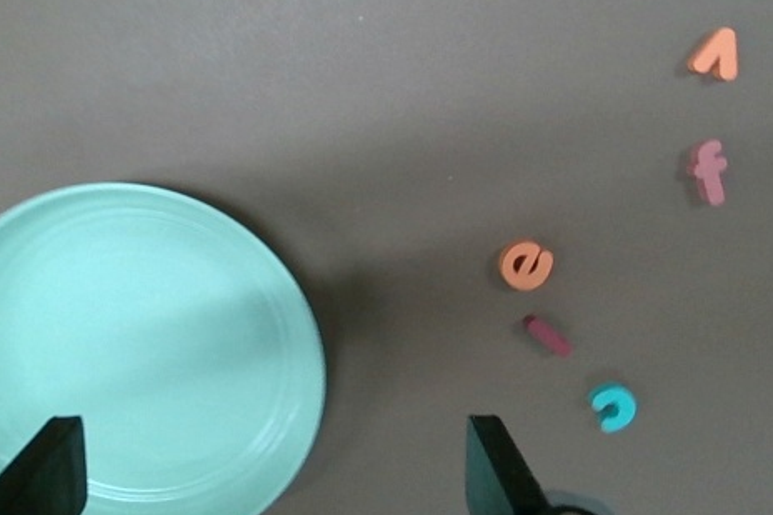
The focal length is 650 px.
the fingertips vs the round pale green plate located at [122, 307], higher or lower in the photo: Lower.
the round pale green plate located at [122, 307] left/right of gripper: Left.
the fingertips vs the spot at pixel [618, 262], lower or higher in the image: Lower.
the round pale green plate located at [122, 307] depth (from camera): 33.2 centimetres.
